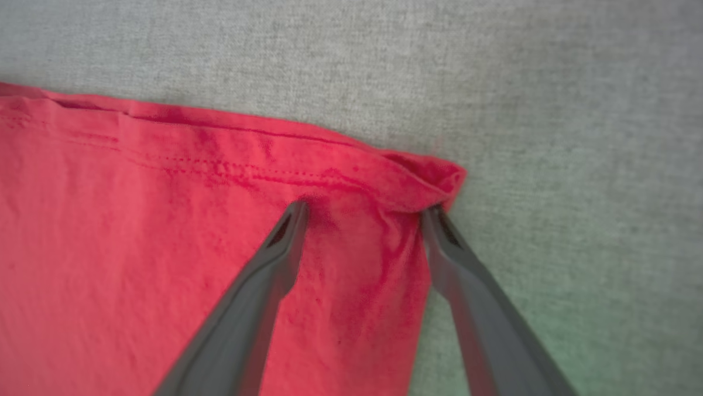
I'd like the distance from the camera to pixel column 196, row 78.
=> ~4.5 inches
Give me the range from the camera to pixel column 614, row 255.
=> ~3.1 inches
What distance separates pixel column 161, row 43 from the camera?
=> ~4.6 inches
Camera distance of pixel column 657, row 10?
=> ~2.7 inches
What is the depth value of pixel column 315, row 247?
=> ~4.1 inches
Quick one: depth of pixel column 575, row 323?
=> ~3.3 inches
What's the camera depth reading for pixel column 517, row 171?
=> ~3.3 inches
